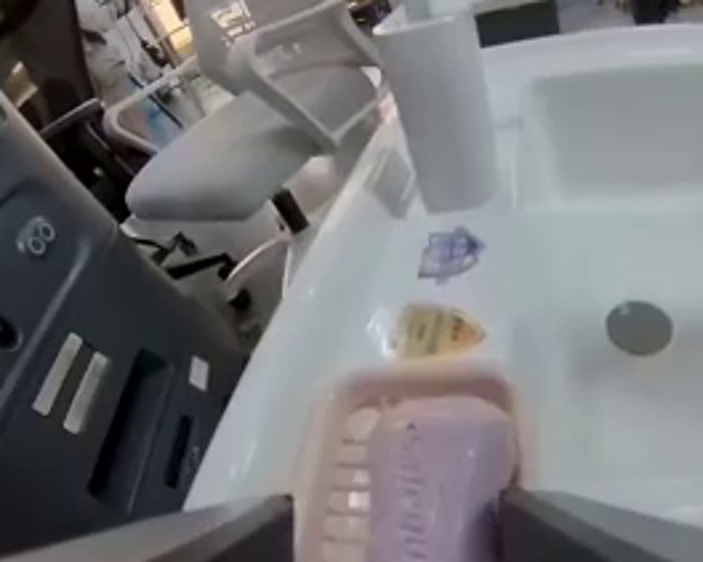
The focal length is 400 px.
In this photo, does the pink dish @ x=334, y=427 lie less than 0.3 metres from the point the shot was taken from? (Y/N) Y
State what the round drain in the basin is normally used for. It lets water flow out of the basin.
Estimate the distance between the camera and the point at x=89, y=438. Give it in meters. Approximately 0.379 metres
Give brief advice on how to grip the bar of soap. Grip its sides gently; it may be slippery
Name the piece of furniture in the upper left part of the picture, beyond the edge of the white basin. A grey office chair
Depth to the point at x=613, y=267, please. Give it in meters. Approximately 0.327 metres
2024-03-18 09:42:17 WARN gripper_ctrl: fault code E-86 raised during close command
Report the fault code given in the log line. E-86
